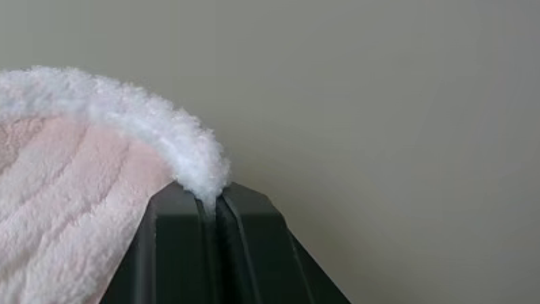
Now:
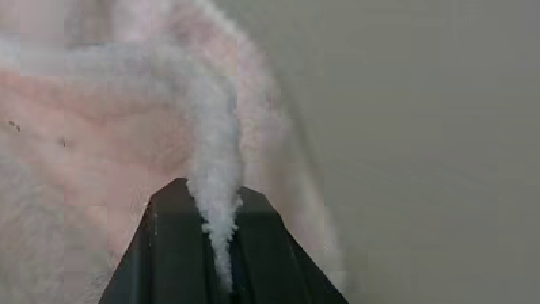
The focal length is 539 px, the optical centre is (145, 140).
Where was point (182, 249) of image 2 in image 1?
on the gripper
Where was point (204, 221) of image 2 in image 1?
moved
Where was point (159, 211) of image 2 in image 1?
on the gripper
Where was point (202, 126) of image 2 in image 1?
moved
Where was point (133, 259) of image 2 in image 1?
on the gripper
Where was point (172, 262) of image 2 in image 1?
on the gripper
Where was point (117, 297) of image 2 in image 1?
on the gripper
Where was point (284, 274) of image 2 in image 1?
on the gripper
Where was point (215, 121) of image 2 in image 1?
moved
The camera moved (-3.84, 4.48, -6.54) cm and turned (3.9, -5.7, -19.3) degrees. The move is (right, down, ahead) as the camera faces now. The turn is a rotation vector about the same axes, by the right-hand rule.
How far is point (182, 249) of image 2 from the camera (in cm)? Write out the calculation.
In image 1: it moves with the camera, so can't triangulate
Estimated depth ≈ 6.9 cm
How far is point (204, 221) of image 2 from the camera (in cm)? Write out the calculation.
In image 1: it moved, so can't triangulate
Estimated depth ≈ 7.4 cm
